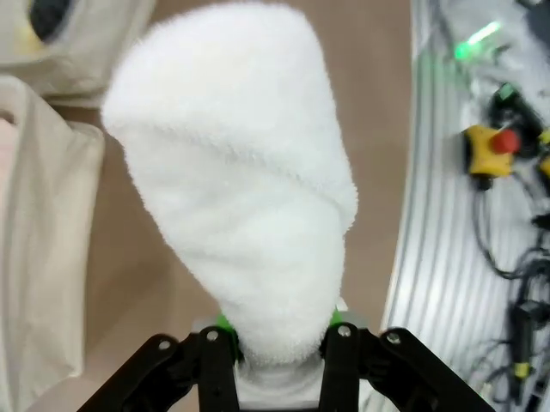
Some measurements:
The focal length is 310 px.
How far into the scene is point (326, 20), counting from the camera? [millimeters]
Roughly 322 millimeters.
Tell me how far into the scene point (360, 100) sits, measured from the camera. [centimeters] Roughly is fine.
32 centimeters, roughly.
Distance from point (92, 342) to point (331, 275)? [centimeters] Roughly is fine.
It comes to 31 centimeters.
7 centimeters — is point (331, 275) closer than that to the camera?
No
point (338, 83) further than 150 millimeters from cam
Yes
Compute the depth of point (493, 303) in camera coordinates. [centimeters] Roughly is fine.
Maybe 47 centimeters.
